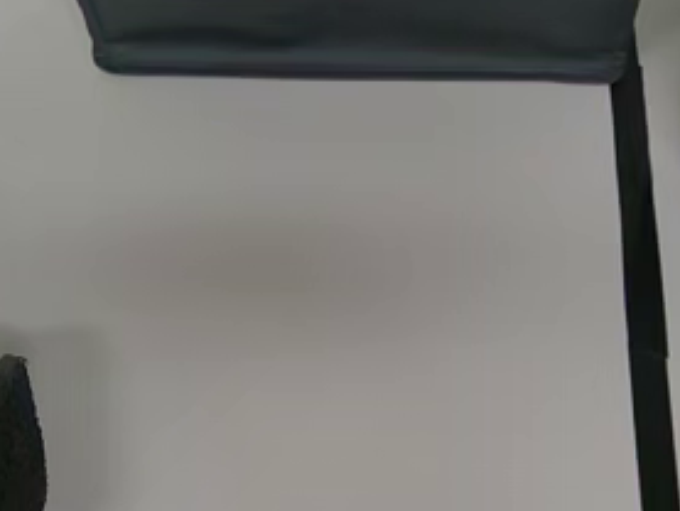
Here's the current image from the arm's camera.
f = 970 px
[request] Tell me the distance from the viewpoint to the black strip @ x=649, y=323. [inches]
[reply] About 18.4 inches
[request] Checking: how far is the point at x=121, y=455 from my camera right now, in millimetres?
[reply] About 456 millimetres
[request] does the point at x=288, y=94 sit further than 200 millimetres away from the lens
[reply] Yes
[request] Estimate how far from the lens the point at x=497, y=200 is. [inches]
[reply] About 20.0 inches
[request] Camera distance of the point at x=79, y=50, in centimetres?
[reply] About 57.5 centimetres
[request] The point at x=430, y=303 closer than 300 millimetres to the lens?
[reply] No
